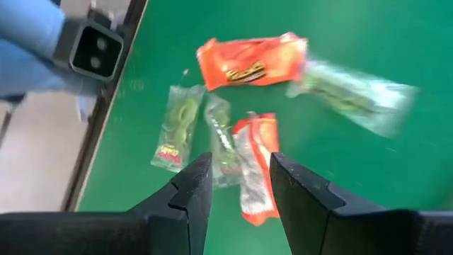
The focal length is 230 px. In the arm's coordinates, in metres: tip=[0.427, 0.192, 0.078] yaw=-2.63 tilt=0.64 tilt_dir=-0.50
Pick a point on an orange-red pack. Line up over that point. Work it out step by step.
Orange-red pack: pixel (256, 170)
Where the gripper would land: (273, 165)
Offset right in the image ≈ -0.009 m
Offset up in the image ≈ -0.004 m
Image right, in the arm's axes = (cos(yaw), sin(yaw)) = (cos(-2.63), sin(-2.63)) = (-0.872, -0.490)
Image up, in the arm's axes = (-sin(yaw), cos(yaw)) = (0.490, -0.872)
Move = offset right × image right + offset up × image up = -0.009 × (-0.872, -0.490) + (-0.004) × (0.490, -0.872) = (0.006, 0.008) m
Target = tip + move = (0.427, 0.192) + (0.006, 0.008) = (0.433, 0.200) m
Length of the move = √(0.006² + 0.008²) = 0.010 m
Lined up before the move (within 0.02 m)? 0.010 < 0.02, so yes
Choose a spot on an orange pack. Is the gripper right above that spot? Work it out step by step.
Orange pack: pixel (252, 63)
Where the gripper would land: (273, 165)
Offset right in the image ≈ -0.010 m
Offset up in the image ≈ 0.076 m
Image right, in the arm's axes = (cos(yaw), sin(yaw)) = (cos(-2.63), sin(-2.63)) = (-0.872, -0.490)
Image up, in the arm's axes = (-sin(yaw), cos(yaw)) = (0.490, -0.872)
Move = offset right × image right + offset up × image up = -0.010 × (-0.872, -0.490) + 0.076 × (0.490, -0.872) = (0.046, -0.061) m
Target = tip + move = (0.427, 0.192) + (0.046, -0.061) = (0.473, 0.131) m
Length of the move = √(0.046² + (-0.061)²) = 0.076 m
Lined up (within 0.02 m)? 0.076 ≥ 0.02, so no
